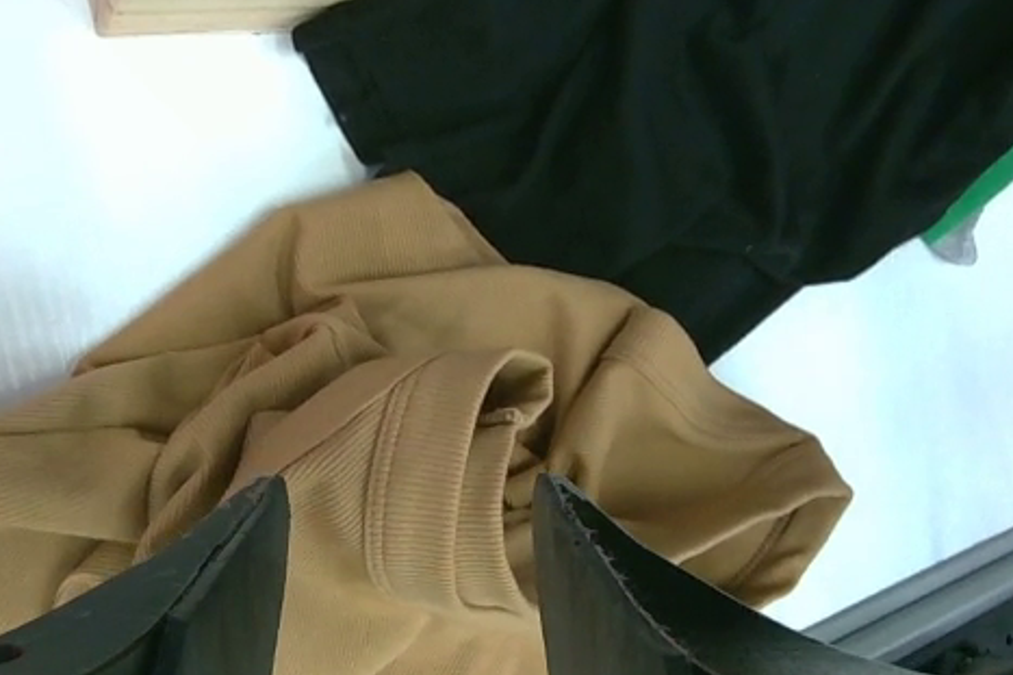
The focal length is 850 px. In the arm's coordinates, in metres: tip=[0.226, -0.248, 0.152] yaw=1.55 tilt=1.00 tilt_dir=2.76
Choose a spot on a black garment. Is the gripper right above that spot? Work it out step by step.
Black garment: at (697, 87)
Spot straight below the gripper: (252, 468)
Offset right in the image ~ 0.173 m
Offset up in the image ~ 0.137 m
Image right, in the arm's axes = (cos(yaw), sin(yaw)) = (cos(1.55), sin(1.55)) = (0.021, 1.000)
Image up, in the arm's axes = (-sin(yaw), cos(yaw)) = (-1.000, 0.021)
Move = offset right * image right + offset up * image up = 0.173 * (0.021, 1.000) + 0.137 * (-1.000, 0.021) = (-0.133, 0.176) m
Goal = tip + move = (0.226, -0.248) + (-0.133, 0.176) = (0.093, -0.072) m
Length of the move = sqrt((-0.133)**2 + 0.176**2) = 0.221 m
Lined up (within 0.02 m)? 0.221 >= 0.02, so no
